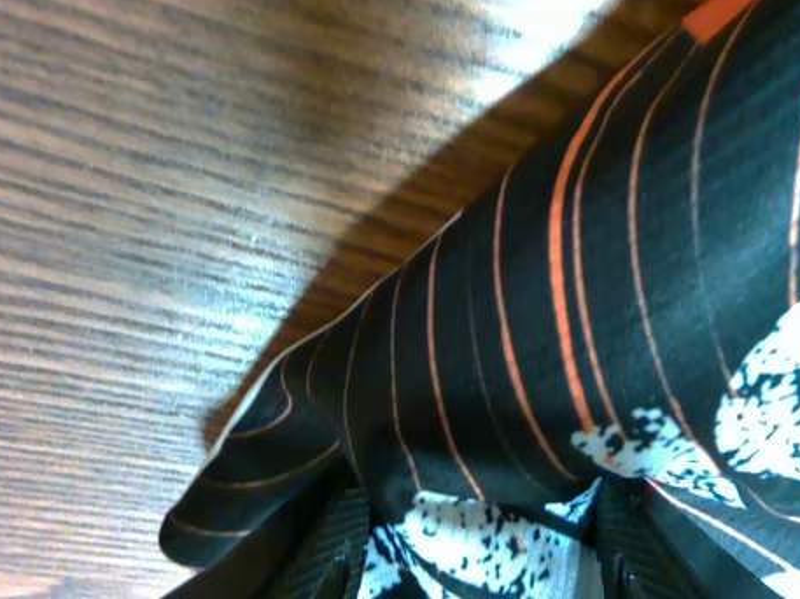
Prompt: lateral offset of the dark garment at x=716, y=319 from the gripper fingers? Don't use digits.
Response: Three centimetres to the right

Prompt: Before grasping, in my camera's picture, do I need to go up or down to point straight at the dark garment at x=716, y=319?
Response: Up

